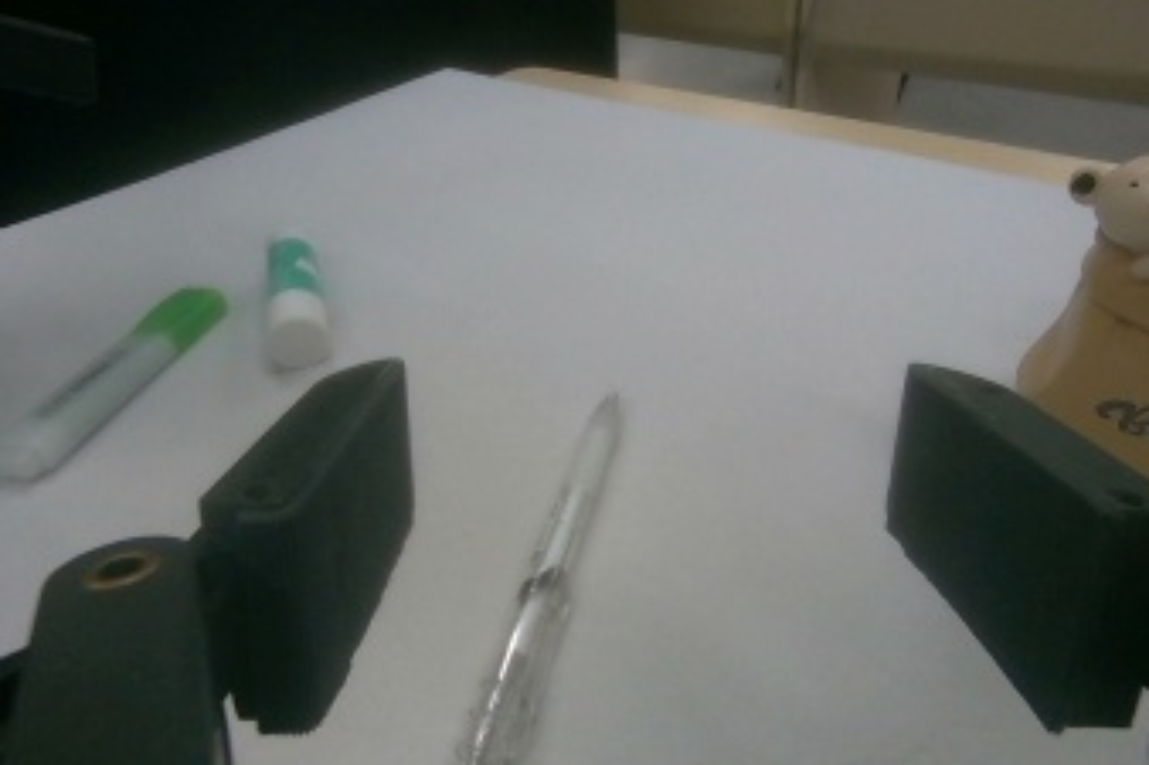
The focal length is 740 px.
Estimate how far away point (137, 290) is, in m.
0.384
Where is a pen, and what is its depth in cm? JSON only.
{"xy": [52, 433], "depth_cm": 27.8}
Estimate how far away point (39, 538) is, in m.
0.251
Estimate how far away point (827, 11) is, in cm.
162.0
